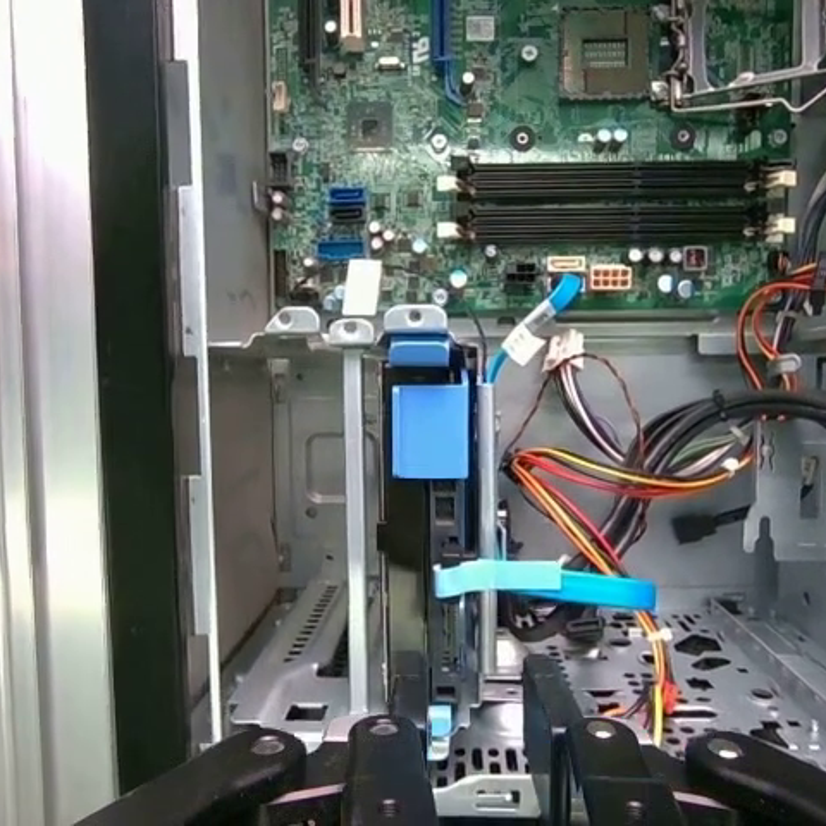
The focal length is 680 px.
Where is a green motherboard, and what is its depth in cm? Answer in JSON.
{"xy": [468, 145], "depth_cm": 31.9}
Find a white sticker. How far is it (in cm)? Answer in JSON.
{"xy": [365, 271], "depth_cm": 27.0}
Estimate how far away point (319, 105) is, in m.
0.320
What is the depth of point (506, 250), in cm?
32.1
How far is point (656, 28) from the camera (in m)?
0.311
